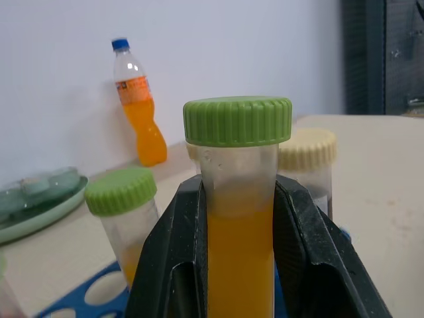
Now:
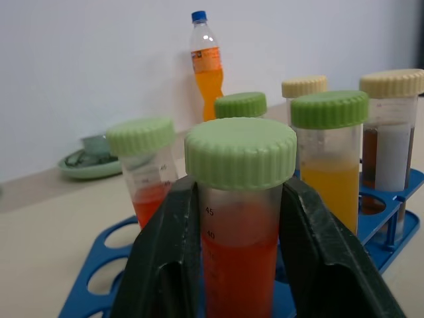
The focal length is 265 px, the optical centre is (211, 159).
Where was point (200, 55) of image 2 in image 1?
[125, 86]
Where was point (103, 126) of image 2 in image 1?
[17, 172]
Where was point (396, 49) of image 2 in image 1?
[323, 65]
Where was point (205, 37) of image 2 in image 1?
[130, 66]
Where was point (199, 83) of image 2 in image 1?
[128, 116]
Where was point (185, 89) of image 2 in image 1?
[116, 121]
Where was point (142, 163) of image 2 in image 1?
moved
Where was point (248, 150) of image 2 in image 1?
moved
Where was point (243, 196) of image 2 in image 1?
moved
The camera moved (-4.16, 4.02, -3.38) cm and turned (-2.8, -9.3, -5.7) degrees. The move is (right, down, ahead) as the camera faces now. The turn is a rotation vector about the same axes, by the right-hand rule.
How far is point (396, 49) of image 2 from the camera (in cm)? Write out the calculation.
Match in image 1: (323, 65)
Lens distortion: small
Corrected for the turn = (323, 65) rotated by (2.8, 9.3, 5.7) degrees = (392, 56)
Disparity in y = 56 - 49 = 7 px, too small to triangulate
Depth ≈ 93.6 cm
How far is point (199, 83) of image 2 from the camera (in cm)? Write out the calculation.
Match in image 1: (128, 116)
Lens distortion: small
Corrected for the turn = (128, 116) rotated by (2.8, 9.3, 5.7) degrees = (178, 99)
Disparity in x = 178 - 199 = -21 px
Pixels from centre = 178 - 211 = -33 px
Depth = (focal length * move right - pixels from centre * move ahead) / disparity = (265 * (-4.16) - (-33) * (-3.38)) / (-21) = (-1102.4 - 111.54) / (-21) = -1213.94 / (-21) = 57.8 cm
